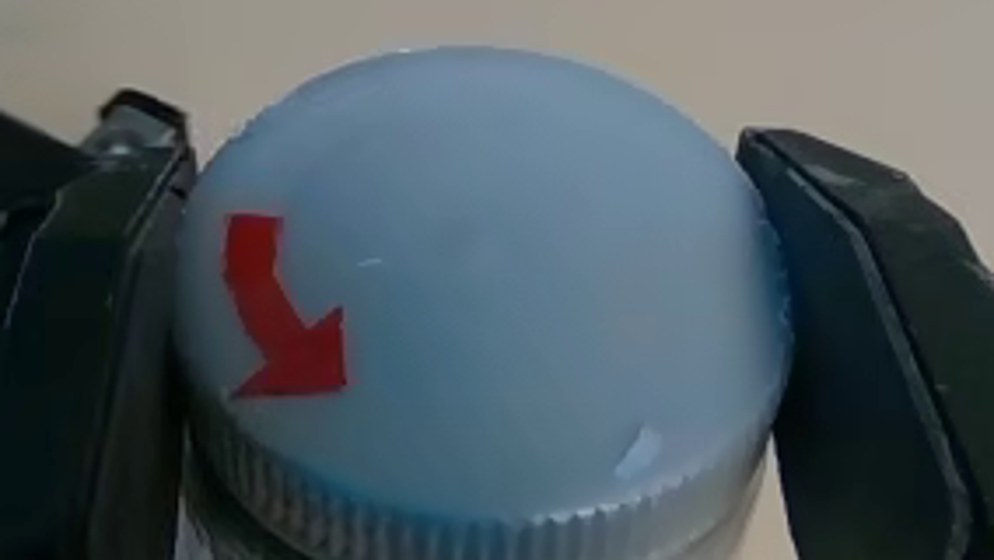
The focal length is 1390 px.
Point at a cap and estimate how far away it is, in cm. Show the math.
Position in the image: (467, 299)
Edges: (176, 325), (789, 325)
Size in the image = 789 - 176 = 613 px
Physical size ~ 4.8 cm
Depth = focal length * physical size / size in the image = 1390 * 4.8 / 613 = 10.9 cm
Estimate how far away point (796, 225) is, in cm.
11.4
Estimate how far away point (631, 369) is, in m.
0.104
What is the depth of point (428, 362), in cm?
10.3
